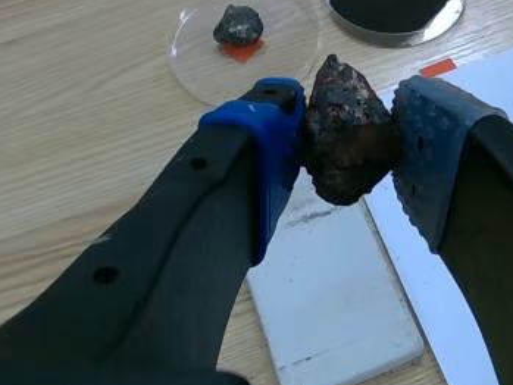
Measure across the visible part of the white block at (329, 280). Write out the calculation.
Actual span ≈ 6.2 cm
Endpoints: (256, 309), (386, 258)
Span in the image = √((386 − 256)² + (309 − 258)²) = 140 px
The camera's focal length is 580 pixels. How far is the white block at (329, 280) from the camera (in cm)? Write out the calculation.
Depth = focal length × actual span ÷ span in the image = 580 × 6.2 ÷ 140 = 25.7 cm
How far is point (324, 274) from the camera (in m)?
0.262
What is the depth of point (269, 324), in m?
0.253
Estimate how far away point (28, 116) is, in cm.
34.2
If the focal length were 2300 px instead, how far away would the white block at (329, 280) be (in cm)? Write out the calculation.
Depth = focal length × actual span ÷ span in the image = 2300 × 6.2 ÷ 140 = 101.9 cm
